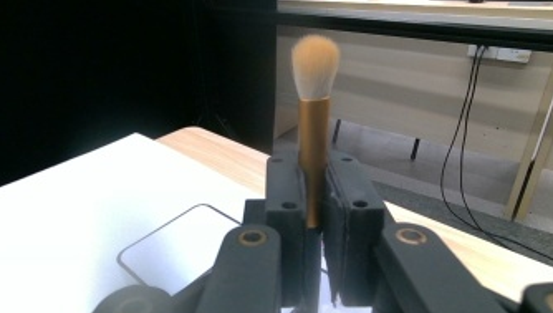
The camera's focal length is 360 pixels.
distance from camera to the brush at (313, 126)? (Unit: inches) Tell me briefly.
Answer: Around 3.5 inches.
Of the point at (154, 86) and the point at (17, 229), which lies nearer to the camera? Tell me briefly.
Answer: The point at (17, 229) is the nearer one.
Give an estimate of the distance between the point at (427, 240) and the brush at (313, 126). (Unit: inches) Tell me briefly.
Answer: About 1.5 inches.
What's the additional depth of the point at (444, 130) compared with the point at (537, 113)? (Unit: inches) Tell me briefly.
Answer: Roughly 7.7 inches farther from the camera.
Nearer to camera: the point at (427, 240), or the point at (52, 75)? Tell me briefly.
Answer: That would be the point at (427, 240).
Distance from the point at (154, 86) to the point at (537, 113)? (Unit: inches) Tell me briefly.
Answer: Estimated: 52.7 inches.
Need depth of the point at (480, 108) from the camera. (Unit: inches) Tell me briefly.
Answer: 47.5 inches or so.
